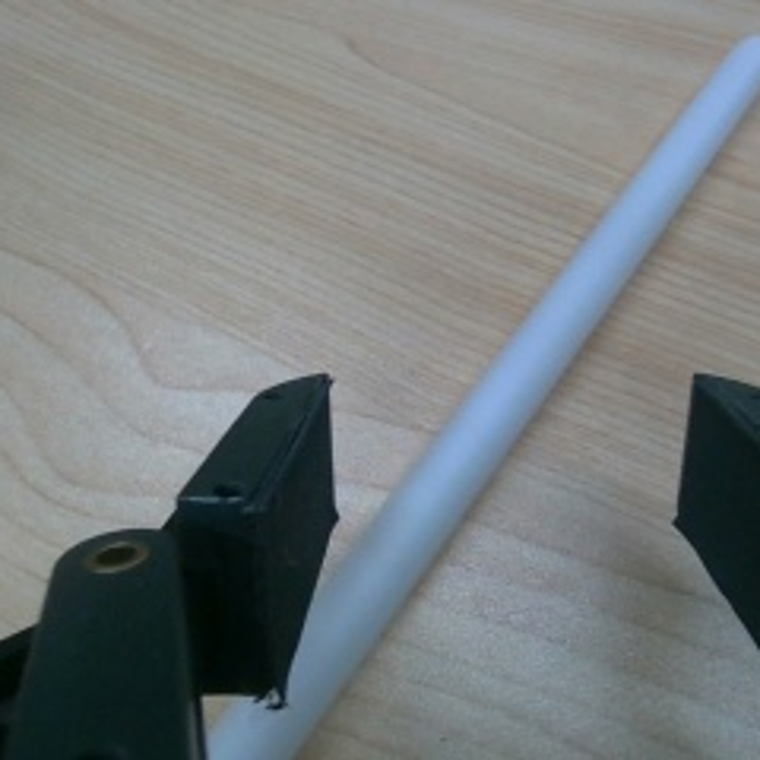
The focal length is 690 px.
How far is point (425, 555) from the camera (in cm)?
12.0
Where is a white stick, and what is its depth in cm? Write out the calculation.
Position in the image: (356, 603)
Opposite edges: (480, 387), (528, 423)
Apparent size = sqrt((528 - 480)^2 + (423 - 387)^2) = 60 px
Real size ≈ 1.1 cm
Distance from the camera = focal length * real size / apparent size = 690 * 1.1 / 60 = 12.7 cm
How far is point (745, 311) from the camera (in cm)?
14.3
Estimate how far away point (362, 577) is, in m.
0.117
